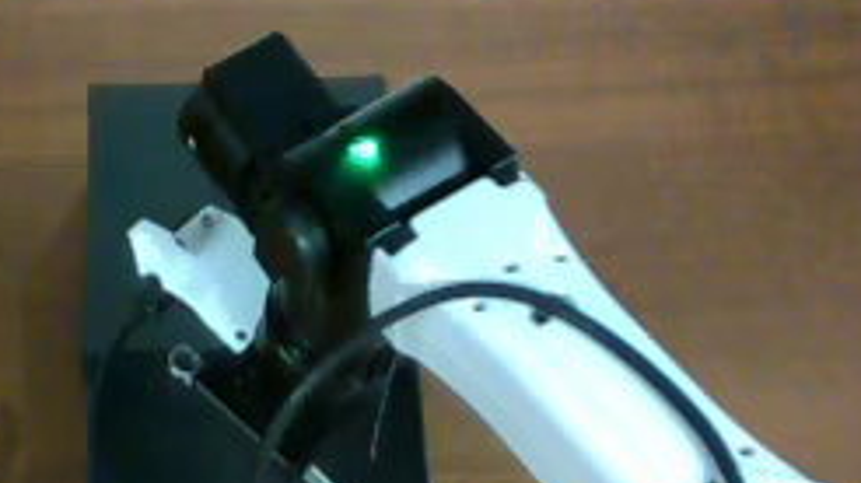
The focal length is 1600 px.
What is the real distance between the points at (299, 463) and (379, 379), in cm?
6.0
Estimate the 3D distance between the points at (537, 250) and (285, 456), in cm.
20.3
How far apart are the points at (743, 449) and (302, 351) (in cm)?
23.2
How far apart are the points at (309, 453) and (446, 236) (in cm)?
18.9
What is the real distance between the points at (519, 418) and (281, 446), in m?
0.19
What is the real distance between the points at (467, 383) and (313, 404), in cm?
16.8
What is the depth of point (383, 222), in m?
0.56
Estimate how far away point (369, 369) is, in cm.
70.3
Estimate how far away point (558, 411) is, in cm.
52.0
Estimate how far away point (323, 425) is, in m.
0.73
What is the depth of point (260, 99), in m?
0.64
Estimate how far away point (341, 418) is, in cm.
73.2
